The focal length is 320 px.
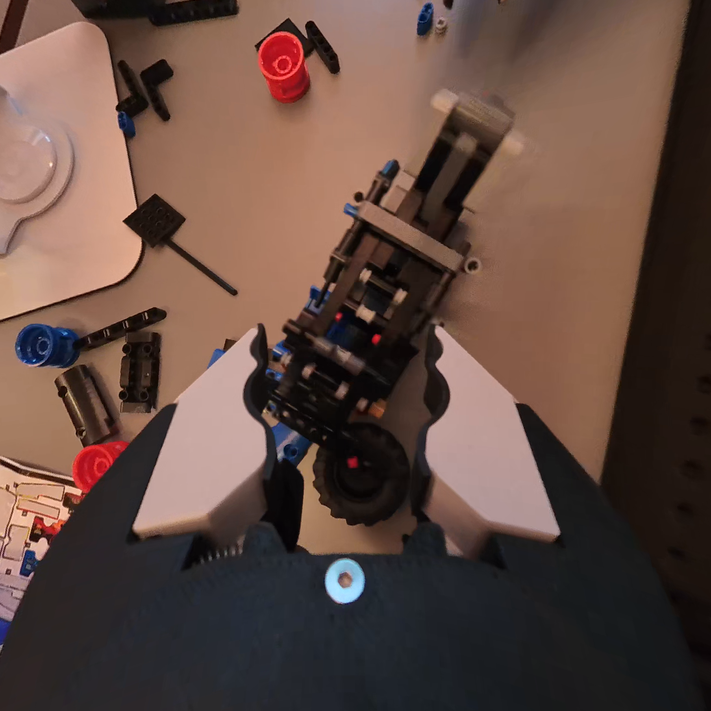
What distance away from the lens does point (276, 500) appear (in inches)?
2.93

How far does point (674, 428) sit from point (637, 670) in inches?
6.76

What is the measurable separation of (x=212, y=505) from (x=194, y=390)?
41mm

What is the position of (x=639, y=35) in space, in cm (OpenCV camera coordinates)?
(17.5, -19.8, 20.6)

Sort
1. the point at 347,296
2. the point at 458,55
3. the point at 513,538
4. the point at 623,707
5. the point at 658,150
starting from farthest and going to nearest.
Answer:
1. the point at 458,55
2. the point at 658,150
3. the point at 347,296
4. the point at 513,538
5. the point at 623,707

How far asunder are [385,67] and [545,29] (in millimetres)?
104

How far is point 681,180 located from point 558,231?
0.062 metres

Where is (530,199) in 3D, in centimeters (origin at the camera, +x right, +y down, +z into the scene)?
(10.9, -9.8, 20.4)

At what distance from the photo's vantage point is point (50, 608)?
1.87 inches

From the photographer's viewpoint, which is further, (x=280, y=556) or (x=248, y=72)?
(x=248, y=72)

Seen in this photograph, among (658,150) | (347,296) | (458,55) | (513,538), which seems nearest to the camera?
(513,538)

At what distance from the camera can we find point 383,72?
22.5 cm

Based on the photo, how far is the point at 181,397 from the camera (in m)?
0.090

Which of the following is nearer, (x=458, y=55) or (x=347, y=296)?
(x=347, y=296)

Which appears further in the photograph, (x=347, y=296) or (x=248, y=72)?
(x=248, y=72)

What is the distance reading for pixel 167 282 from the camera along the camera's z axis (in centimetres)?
22.9

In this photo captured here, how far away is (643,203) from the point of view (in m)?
0.196

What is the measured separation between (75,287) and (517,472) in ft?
1.000

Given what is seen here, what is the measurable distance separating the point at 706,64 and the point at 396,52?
0.179 m

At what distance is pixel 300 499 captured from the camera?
0.197m

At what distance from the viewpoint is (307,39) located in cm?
23.3

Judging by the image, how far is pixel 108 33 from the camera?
0.846 ft

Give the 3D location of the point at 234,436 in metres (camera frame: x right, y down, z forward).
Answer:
(-0.030, 0.020, 0.078)
